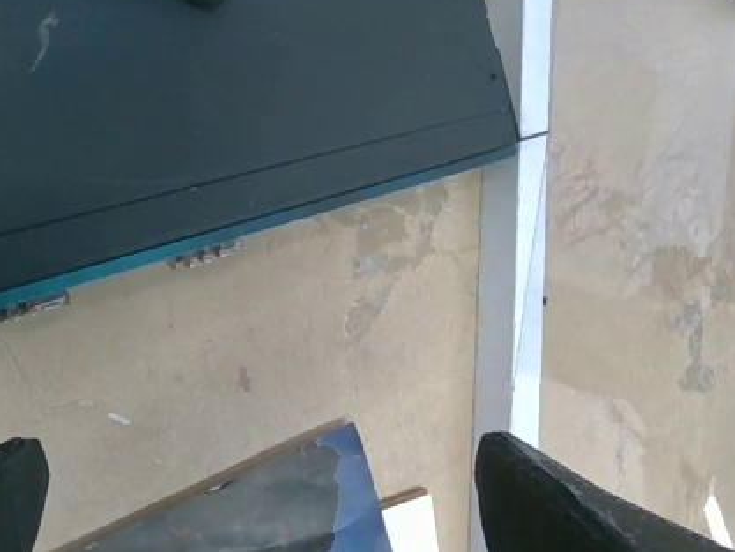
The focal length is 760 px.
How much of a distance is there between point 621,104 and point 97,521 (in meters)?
0.353

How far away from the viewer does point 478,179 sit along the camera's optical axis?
1.255 ft

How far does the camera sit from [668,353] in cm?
46.0

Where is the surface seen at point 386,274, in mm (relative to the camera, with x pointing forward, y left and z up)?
(347, -8, 0)

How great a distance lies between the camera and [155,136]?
24.4 centimetres

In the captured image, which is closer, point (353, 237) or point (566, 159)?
point (353, 237)

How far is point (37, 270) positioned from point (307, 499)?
0.499 feet

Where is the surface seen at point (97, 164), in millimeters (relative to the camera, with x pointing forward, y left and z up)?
(233, 85, 35)

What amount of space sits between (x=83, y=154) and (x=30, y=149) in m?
0.016

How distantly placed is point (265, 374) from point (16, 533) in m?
0.187

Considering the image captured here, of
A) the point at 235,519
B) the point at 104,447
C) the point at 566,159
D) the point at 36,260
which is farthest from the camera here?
the point at 566,159

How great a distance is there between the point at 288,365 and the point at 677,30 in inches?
12.99

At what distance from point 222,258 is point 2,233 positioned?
9.9 centimetres

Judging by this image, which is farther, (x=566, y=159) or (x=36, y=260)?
(x=566, y=159)

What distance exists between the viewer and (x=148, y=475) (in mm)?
278

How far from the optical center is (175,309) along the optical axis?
0.289 meters

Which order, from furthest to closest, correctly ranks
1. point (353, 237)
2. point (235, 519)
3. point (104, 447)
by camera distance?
1. point (353, 237)
2. point (235, 519)
3. point (104, 447)

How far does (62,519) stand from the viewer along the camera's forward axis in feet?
0.850

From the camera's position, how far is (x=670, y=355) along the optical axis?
46.0cm

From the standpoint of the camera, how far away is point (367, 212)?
1.126ft

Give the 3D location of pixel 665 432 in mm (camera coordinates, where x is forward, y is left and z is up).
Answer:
(455, -173, -93)

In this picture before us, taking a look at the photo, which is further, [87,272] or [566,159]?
[566,159]

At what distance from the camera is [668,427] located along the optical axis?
45.7 centimetres
